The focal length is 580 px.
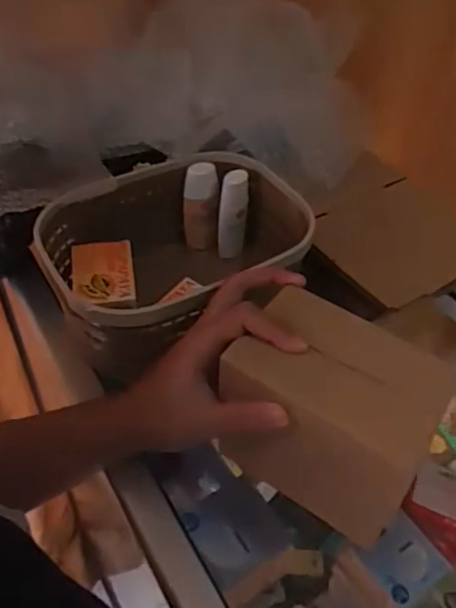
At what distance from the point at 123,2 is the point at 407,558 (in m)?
0.681

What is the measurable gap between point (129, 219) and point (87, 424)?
22.2 centimetres

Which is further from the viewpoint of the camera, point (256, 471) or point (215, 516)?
point (215, 516)

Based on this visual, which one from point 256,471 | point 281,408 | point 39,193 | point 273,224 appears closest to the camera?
point 281,408

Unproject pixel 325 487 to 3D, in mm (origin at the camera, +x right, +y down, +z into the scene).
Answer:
(67, 124, 397)

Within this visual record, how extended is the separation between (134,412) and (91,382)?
0.128m

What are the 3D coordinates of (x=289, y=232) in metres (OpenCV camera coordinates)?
(0.061, -0.070, 0.562)

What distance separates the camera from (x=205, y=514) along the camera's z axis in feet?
1.720

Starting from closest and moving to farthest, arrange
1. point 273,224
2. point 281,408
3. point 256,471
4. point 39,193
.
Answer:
point 281,408 < point 256,471 < point 39,193 < point 273,224

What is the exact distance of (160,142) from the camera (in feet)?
1.906

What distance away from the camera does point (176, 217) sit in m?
0.559

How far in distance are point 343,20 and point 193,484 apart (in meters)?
0.594

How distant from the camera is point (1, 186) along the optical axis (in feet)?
1.688

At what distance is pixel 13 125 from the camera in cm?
56.3

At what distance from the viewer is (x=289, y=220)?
1.830 ft

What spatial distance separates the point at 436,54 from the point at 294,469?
2.199 feet

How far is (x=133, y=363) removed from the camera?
1.569ft

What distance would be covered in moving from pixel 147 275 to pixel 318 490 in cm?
28.1

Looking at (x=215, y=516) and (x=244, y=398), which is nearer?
(x=244, y=398)

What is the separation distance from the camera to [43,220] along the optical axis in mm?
490

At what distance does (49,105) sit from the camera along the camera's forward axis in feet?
1.919

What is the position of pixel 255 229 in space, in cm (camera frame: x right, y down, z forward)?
(2.8, -7.5, 57.3)
